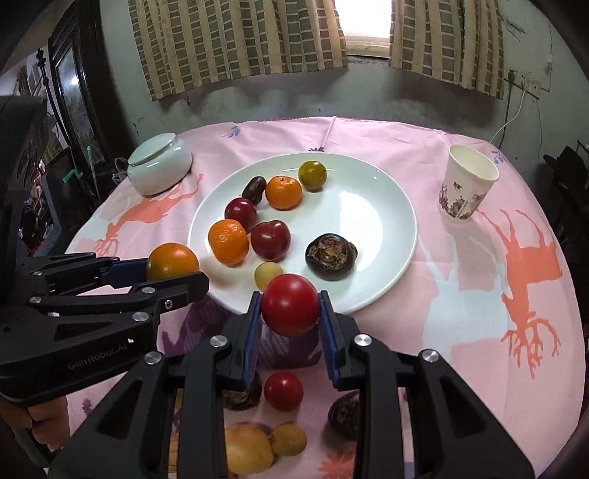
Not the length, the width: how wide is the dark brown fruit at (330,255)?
4.5cm
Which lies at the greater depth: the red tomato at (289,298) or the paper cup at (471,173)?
the paper cup
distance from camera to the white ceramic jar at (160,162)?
33.7cm
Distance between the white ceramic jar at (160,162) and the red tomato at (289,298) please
36.8cm
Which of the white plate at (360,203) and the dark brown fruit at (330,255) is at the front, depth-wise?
the dark brown fruit
